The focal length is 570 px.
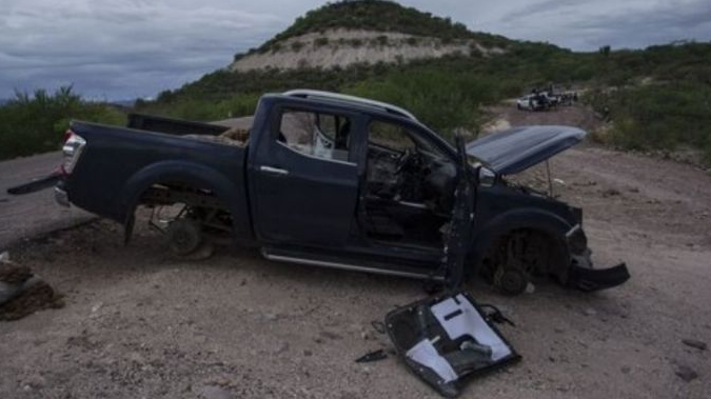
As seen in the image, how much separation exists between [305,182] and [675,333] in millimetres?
3644

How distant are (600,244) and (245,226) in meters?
5.10

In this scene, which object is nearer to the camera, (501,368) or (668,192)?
(501,368)

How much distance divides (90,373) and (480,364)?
2.68 metres

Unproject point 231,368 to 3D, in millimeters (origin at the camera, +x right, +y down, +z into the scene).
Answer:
(-866, 1180, 3980)

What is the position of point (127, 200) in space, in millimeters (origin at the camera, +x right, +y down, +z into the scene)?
(-2067, 8, 5178)

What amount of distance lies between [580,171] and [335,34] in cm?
5642

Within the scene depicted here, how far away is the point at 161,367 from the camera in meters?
3.88

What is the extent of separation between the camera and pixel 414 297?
5.32 meters

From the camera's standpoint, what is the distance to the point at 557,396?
4060 mm

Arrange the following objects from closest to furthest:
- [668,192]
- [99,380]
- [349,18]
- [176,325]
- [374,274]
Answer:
[99,380], [176,325], [374,274], [668,192], [349,18]

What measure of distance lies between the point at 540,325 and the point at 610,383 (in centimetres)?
90

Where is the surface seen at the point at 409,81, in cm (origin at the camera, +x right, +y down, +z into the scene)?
(196, -431, 2078)

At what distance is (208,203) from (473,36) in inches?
2864

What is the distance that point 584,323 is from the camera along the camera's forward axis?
525cm

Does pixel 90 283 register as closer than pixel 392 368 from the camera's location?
No

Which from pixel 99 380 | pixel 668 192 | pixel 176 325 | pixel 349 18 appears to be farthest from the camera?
pixel 349 18

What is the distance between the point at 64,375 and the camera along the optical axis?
368 cm

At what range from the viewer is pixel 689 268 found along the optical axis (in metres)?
7.03

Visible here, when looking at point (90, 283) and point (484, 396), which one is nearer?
point (484, 396)

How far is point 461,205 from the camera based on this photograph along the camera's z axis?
191 inches

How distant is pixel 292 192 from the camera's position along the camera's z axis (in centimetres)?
503

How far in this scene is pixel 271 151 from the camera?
507 centimetres
